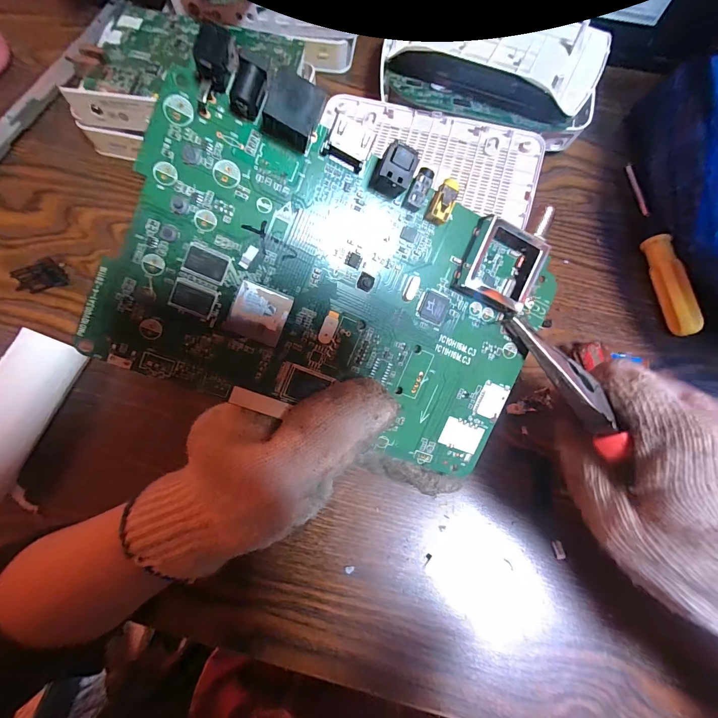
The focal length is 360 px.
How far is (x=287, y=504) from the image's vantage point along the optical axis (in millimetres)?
135

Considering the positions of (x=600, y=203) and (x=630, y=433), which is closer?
(x=630, y=433)

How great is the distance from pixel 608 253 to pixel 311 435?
0.307 m

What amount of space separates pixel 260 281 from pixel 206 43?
31.3 centimetres

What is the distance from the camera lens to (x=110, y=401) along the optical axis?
0.888ft

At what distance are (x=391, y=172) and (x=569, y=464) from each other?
159mm

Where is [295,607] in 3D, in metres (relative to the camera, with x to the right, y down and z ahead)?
(-0.040, 0.155, 0.223)

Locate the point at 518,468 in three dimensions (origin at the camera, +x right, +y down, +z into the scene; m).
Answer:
(0.110, 0.076, 0.247)

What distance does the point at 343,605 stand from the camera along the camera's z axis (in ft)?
0.728

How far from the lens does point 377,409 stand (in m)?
0.133

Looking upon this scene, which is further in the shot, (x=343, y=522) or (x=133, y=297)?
(x=343, y=522)

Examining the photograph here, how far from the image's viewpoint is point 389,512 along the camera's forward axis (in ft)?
0.776

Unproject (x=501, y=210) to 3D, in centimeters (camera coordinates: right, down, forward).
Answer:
(10.8, -11.2, 26.9)

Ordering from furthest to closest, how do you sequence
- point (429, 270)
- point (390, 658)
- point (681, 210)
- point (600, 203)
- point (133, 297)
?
point (600, 203) → point (681, 210) → point (390, 658) → point (429, 270) → point (133, 297)

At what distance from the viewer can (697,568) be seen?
0.424ft

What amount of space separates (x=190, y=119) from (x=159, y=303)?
0.199 feet

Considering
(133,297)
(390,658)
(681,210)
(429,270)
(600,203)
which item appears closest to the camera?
(133,297)

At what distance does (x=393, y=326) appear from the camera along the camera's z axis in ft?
0.472

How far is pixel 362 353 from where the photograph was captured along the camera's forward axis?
0.143 meters

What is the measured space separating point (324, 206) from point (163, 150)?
5.4cm

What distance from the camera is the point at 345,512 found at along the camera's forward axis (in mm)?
238

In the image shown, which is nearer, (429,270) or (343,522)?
(429,270)

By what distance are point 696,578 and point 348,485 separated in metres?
0.173
